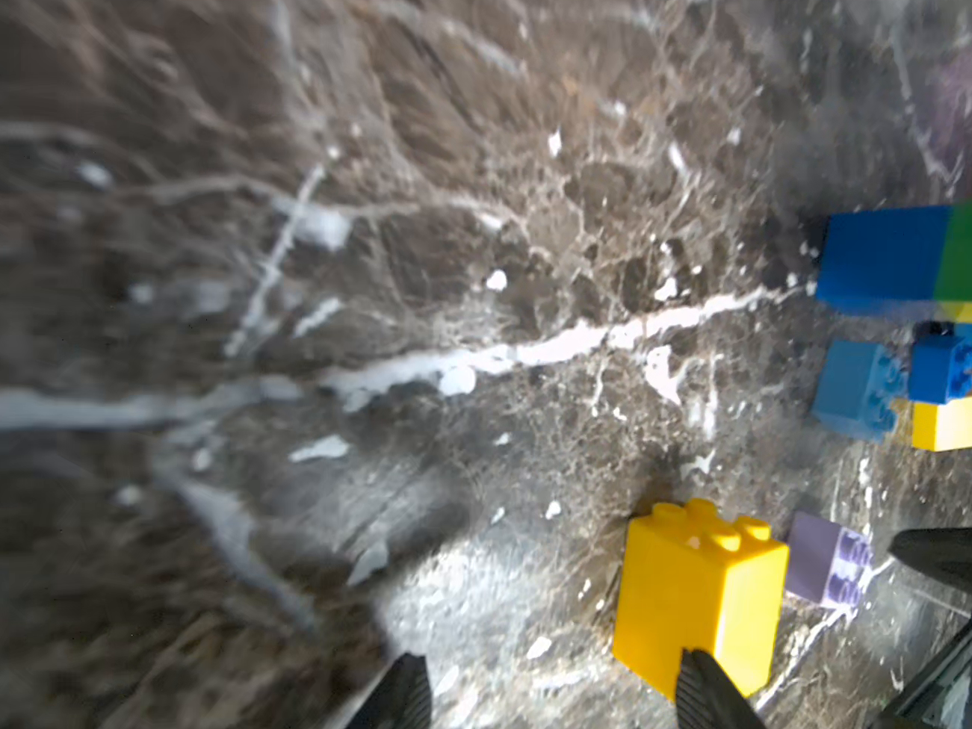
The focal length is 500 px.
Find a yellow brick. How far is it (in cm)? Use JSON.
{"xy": [701, 592], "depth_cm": 12.4}
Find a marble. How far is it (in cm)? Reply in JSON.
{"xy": [332, 256], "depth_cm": 8.3}
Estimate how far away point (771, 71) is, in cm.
15.8
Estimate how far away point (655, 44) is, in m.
0.123
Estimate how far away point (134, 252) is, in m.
0.067
